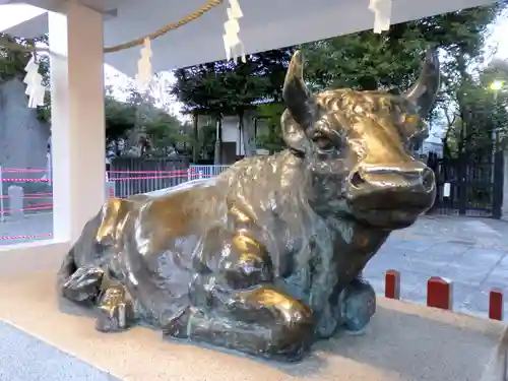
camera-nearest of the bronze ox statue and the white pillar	The bronze ox statue.
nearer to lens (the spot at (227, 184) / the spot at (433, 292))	The spot at (227, 184).
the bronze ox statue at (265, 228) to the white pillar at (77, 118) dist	187 cm.
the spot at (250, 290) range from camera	236 cm.
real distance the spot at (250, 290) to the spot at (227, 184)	44 cm.
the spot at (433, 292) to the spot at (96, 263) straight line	146 cm.
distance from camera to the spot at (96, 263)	281 cm.
